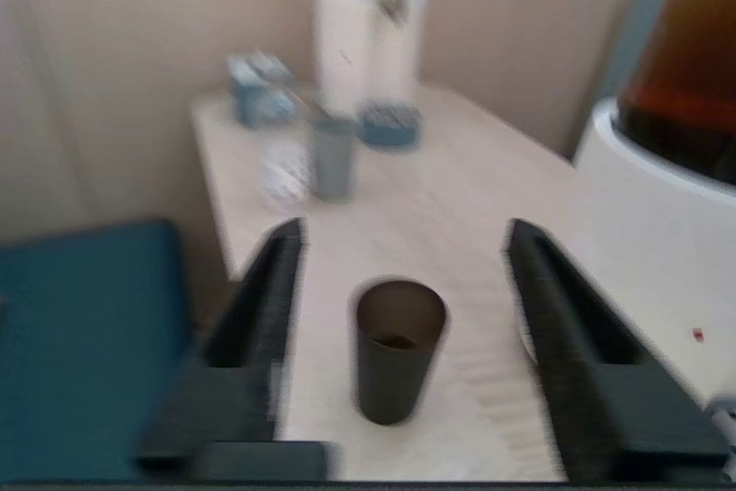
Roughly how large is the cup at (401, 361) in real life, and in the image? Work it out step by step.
Real span ≈ 12.5 cm
Endpoints: (401, 280), (401, 423)
Span in pixels = 423 - 280 = 143 px
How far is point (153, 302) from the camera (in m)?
0.91
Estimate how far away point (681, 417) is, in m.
0.07
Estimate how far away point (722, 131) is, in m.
0.27
